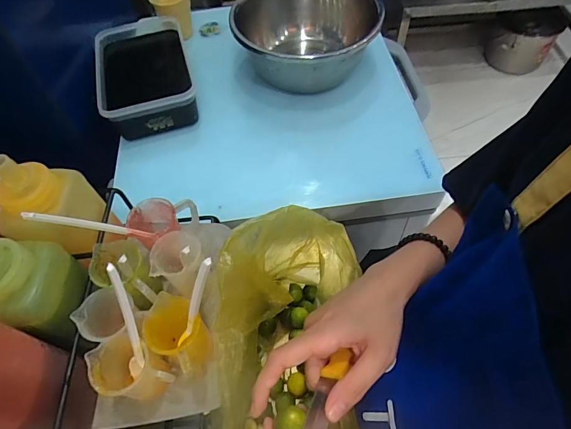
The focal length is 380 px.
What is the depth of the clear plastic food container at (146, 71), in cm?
72.5
